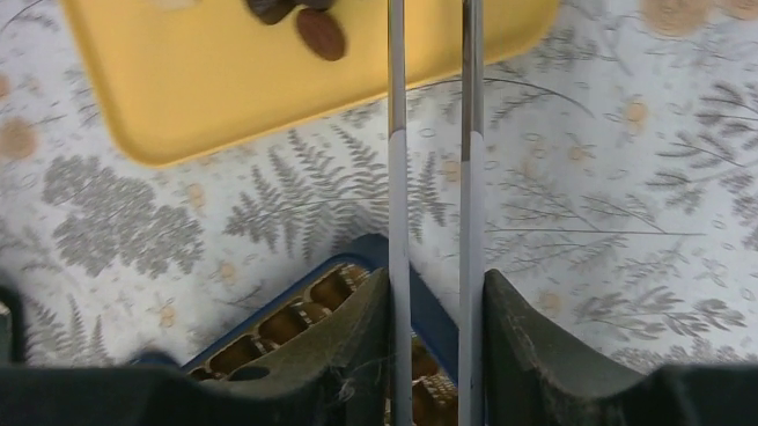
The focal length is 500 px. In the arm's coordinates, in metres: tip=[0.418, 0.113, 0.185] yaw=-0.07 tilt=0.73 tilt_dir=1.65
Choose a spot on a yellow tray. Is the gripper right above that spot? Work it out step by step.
Yellow tray: at (208, 78)
Where the gripper would land: (476, 202)
Offset right in the picture ≈ -0.178 m
Offset up in the picture ≈ 0.083 m
Picture right, in the arm's axes = (cos(yaw), sin(yaw)) = (cos(-0.07), sin(-0.07)) = (0.998, -0.070)
Picture up, in the arm's axes = (-sin(yaw), cos(yaw)) = (0.070, 0.998)
Move = offset right × picture right + offset up × picture up = -0.178 × (0.998, -0.070) + 0.083 × (0.070, 0.998) = (-0.172, 0.095) m
Target = tip + move = (0.418, 0.113) + (-0.172, 0.095) = (0.246, 0.208) m
Length of the move = √((-0.172)² + 0.095²) = 0.196 m
Lined up (within 0.02 m)? 0.196 ≥ 0.02, so no
